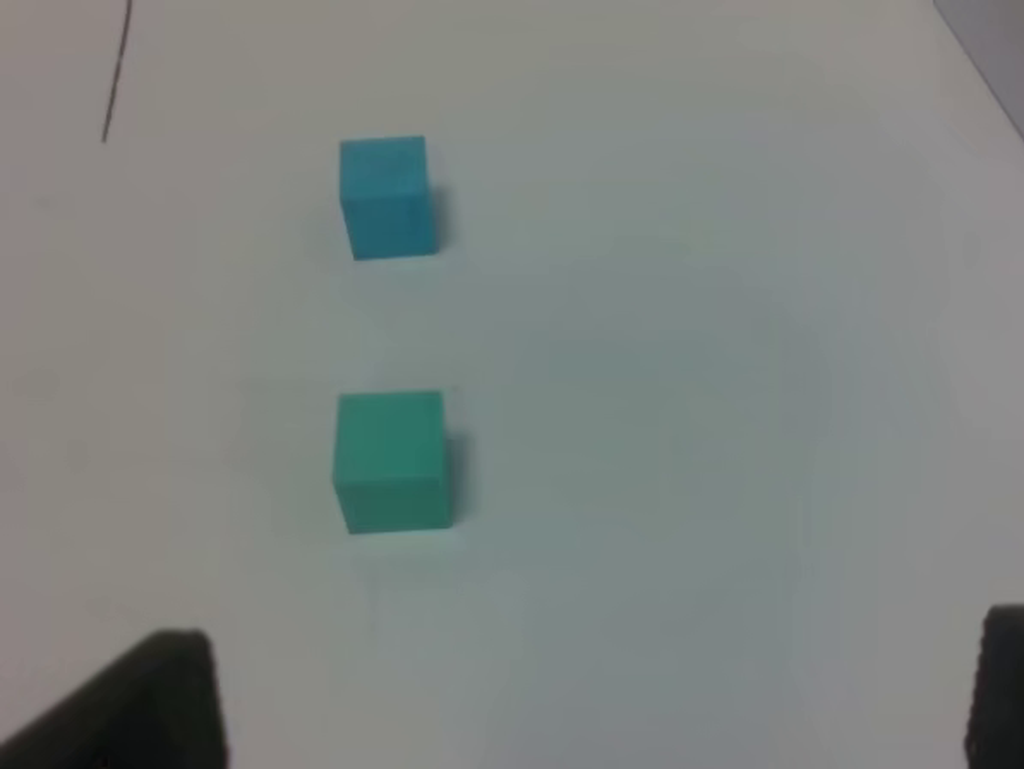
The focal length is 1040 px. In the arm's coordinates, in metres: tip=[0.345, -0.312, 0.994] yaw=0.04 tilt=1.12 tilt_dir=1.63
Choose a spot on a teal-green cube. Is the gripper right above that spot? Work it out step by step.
Teal-green cube: at (391, 460)
Spot straight below the gripper: below the image
Gap right in the image ≈ -0.062 m
Gap up in the image ≈ 0.185 m
Image right, in the arm's axes = (cos(yaw), sin(yaw)) = (cos(0.04), sin(0.04)) = (0.999, 0.040)
Image up, in the arm's axes = (-sin(yaw), cos(yaw)) = (-0.040, 0.999)
Move = gap right × image right + gap up × image up = -0.062 × (0.999, 0.040) + 0.185 × (-0.040, 0.999) = (-0.069, 0.182) m
Target = tip + move = (0.345, -0.312) + (-0.069, 0.182) = (0.276, -0.130) m
Distance to move = √((-0.069)² + 0.182²) = 0.195 m
Lined up (within 0.02 m)? 0.195 ≥ 0.02, so no
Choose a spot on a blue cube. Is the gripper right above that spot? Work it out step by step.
Blue cube: at (386, 196)
Spot straight below the gripper: below the image
Gap right in the image ≈ -0.074 m
Gap up in the image ≈ 0.330 m
Image right, in the arm's axes = (cos(yaw), sin(yaw)) = (cos(0.04), sin(0.04)) = (0.999, 0.040)
Image up, in the arm's axes = (-sin(yaw), cos(yaw)) = (-0.040, 0.999)
Move = gap right × image right + gap up × image up = -0.074 × (0.999, 0.040) + 0.330 × (-0.040, 0.999) = (-0.087, 0.327) m
Target = tip + move = (0.345, -0.312) + (-0.087, 0.327) = (0.258, 0.015) m
Distance to move = √((-0.087)² + 0.327²) = 0.338 m
Lined up (within 0.02 m)? 0.338 ≥ 0.02, so no
